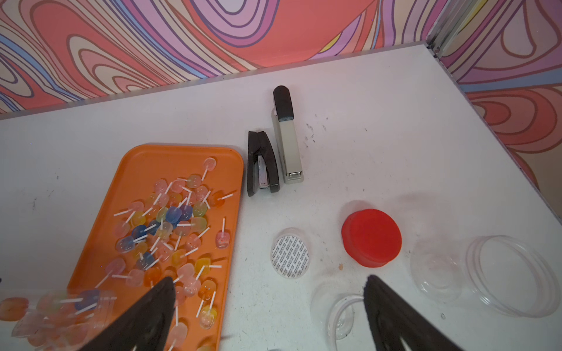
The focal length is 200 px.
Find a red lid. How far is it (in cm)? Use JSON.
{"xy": [371, 237], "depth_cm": 25.6}
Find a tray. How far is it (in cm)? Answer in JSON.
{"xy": [146, 164], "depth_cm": 35.3}
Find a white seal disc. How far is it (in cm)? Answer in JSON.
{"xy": [290, 252], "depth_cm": 28.2}
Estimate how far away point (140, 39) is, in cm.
38.1
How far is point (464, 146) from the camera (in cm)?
33.3
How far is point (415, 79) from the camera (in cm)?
40.1
